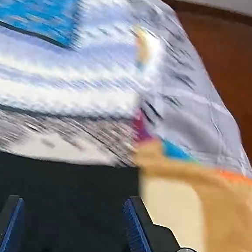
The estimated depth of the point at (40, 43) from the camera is 31.4 cm.
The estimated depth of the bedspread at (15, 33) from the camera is 30.3 cm.
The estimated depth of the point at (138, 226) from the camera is 9.4 cm.
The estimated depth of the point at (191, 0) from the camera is 159.6 cm.
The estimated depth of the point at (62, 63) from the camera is 31.0 cm.
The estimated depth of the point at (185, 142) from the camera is 29.7 cm.
